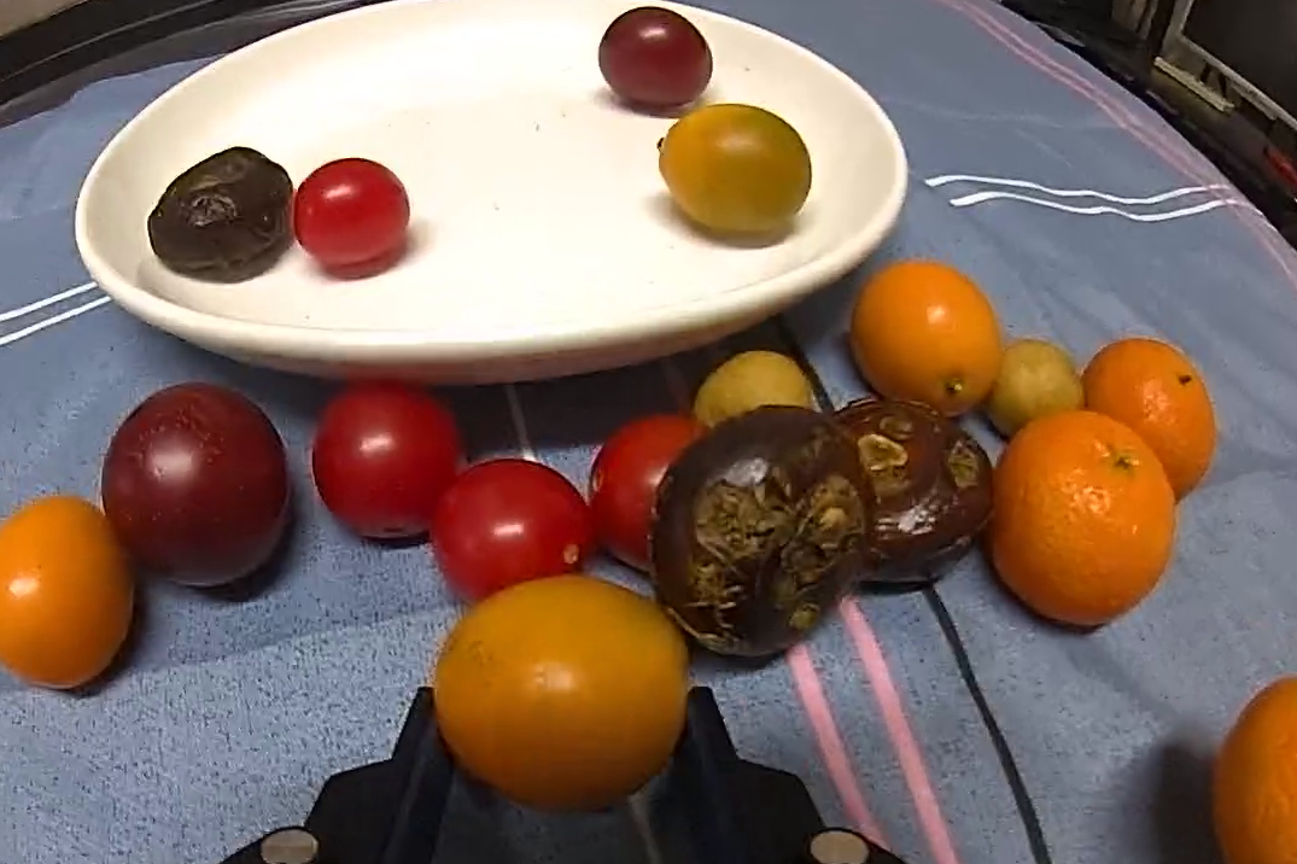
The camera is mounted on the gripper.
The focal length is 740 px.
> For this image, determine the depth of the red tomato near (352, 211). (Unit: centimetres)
16.8 cm
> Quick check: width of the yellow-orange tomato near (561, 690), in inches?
1.4 in
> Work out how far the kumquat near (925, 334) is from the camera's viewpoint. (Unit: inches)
5.8 in
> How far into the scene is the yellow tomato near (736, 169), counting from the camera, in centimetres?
17.2 cm
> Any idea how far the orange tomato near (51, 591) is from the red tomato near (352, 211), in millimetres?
114 mm
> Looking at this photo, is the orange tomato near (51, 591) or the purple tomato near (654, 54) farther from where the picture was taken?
The purple tomato
